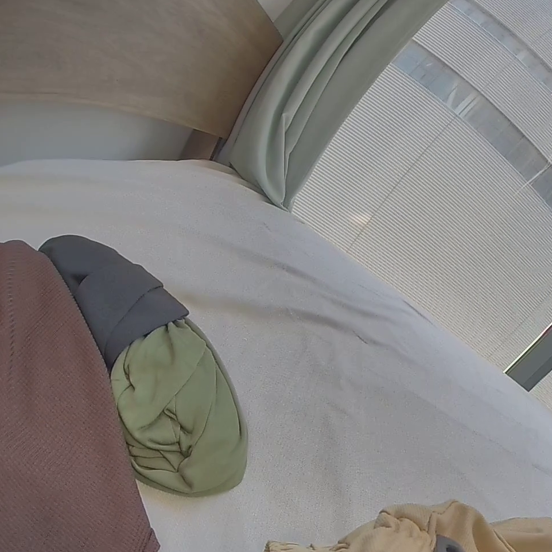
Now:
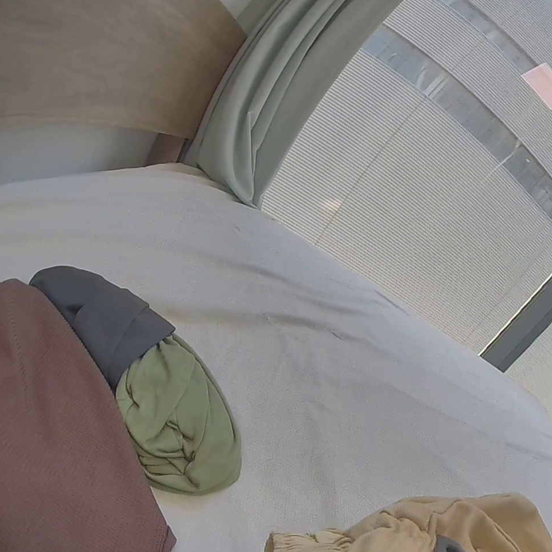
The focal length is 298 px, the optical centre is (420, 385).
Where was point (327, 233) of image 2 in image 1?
[356, 240]
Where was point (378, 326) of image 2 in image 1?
[404, 334]
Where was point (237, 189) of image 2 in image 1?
[269, 190]
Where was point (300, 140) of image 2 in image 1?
[334, 145]
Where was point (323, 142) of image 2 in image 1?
[357, 149]
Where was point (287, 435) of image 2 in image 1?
[300, 438]
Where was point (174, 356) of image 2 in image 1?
[183, 339]
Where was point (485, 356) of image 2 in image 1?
[509, 374]
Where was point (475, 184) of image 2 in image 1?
[508, 197]
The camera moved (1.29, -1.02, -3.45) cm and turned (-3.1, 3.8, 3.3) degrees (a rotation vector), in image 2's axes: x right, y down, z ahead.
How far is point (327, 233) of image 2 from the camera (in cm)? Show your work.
In image 1: (356, 240)
Lens distortion: too large to triangulate
Estimated depth ≈ 106.7 cm
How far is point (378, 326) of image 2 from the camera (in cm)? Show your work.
In image 1: (404, 334)
Lens distortion: small
Corrected for the turn = (404, 334) rotated by (3.1, -3.8, -3.3) degrees = (380, 318)
Shift in y = 318 − 326 = -8 px, too small to triangulate
Estimated depth ≈ 75.5 cm
